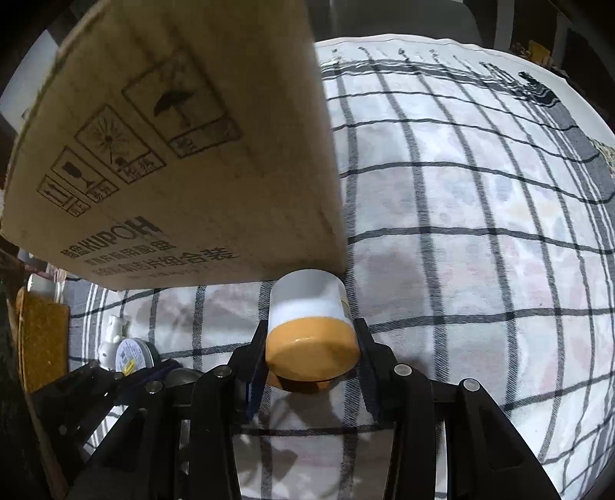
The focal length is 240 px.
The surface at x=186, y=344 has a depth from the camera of 5.8 in.
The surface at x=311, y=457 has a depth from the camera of 4.1 in.
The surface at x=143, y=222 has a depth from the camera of 2.7 in.
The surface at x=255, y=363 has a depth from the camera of 3.2 in.
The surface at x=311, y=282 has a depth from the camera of 4.0 in.
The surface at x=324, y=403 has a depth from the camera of 4.6 in.
